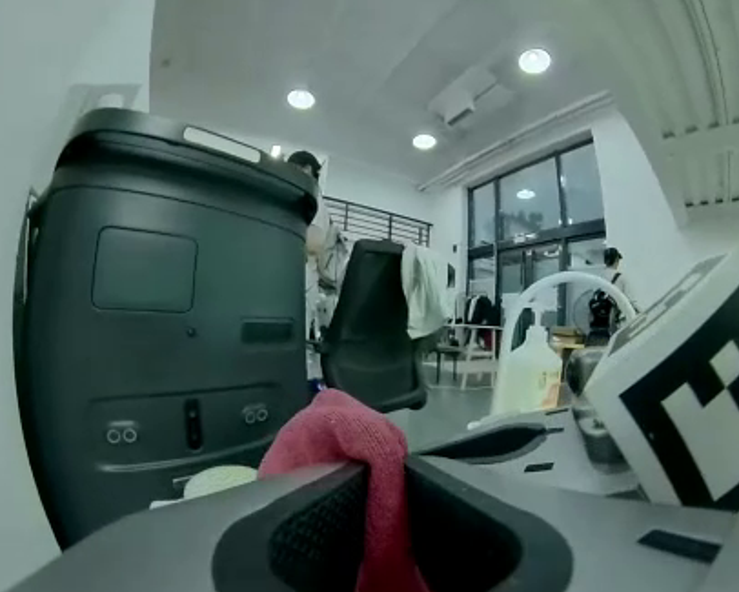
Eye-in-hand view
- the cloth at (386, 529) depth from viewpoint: 3.4 in
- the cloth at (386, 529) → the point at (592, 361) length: 4.6 in
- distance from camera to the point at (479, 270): 252.8 in
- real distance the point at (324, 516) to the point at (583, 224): 226.5 in
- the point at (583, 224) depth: 162.6 in
